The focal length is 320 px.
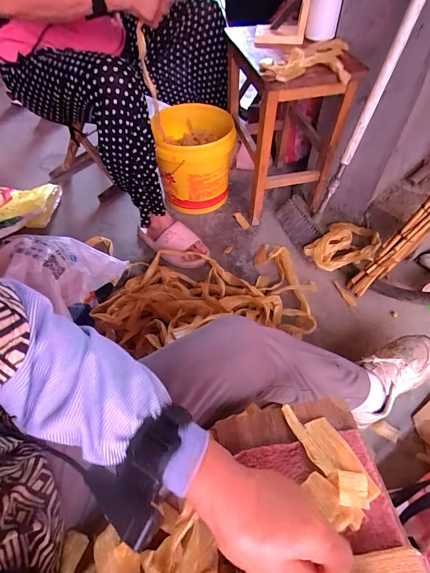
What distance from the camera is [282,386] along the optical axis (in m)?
0.471

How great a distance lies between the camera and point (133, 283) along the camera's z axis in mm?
847

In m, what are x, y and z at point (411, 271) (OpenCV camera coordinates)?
(0.556, -0.043, 0.897)

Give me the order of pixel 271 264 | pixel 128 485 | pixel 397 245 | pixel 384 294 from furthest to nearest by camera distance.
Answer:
pixel 271 264
pixel 384 294
pixel 397 245
pixel 128 485

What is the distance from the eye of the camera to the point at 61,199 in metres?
1.067

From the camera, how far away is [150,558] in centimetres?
30.3

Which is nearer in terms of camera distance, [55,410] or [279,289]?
[55,410]

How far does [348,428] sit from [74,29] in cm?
92.3

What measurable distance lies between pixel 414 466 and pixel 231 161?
39.46 inches

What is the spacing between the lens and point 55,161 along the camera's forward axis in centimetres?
124.4

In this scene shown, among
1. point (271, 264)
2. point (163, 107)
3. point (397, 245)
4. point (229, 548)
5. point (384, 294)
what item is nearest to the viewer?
point (229, 548)

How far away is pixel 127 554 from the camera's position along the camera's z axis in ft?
1.001

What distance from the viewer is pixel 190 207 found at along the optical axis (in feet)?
3.365

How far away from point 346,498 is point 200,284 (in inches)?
24.12

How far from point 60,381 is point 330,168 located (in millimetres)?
871

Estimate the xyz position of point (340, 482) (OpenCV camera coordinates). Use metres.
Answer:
(0.120, 0.187, 0.302)

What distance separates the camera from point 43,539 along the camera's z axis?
289mm

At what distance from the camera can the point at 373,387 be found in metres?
0.582

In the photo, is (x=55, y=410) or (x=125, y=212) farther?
(x=125, y=212)

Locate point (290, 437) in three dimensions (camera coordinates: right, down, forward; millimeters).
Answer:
(84, 169, 354)

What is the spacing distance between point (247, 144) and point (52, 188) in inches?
24.96

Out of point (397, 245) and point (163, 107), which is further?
point (163, 107)

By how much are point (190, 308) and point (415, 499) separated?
1.749 feet
